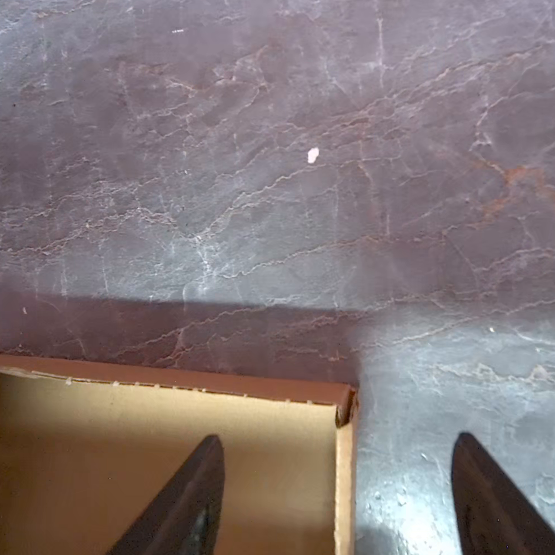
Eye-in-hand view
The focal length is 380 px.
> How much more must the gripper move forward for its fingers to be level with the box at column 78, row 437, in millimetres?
66 millimetres
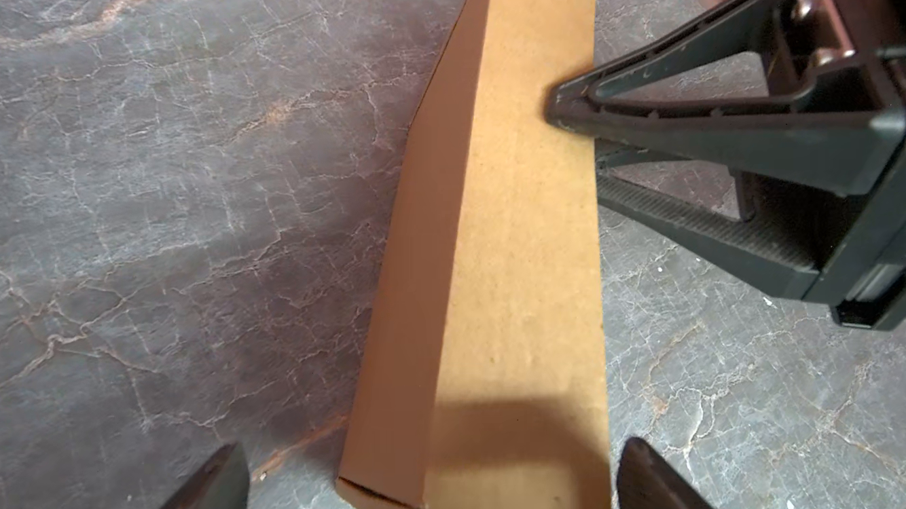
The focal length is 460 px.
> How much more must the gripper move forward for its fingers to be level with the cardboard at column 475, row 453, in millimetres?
10 millimetres
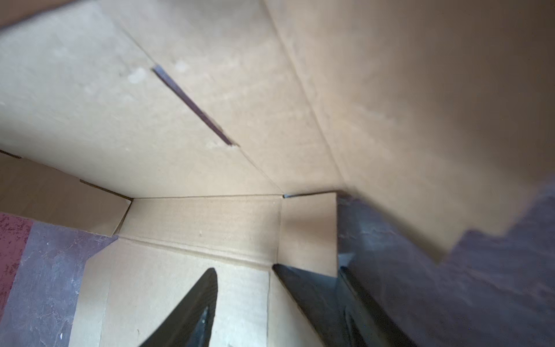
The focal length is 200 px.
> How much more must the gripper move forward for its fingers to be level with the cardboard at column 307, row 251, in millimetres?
12 millimetres
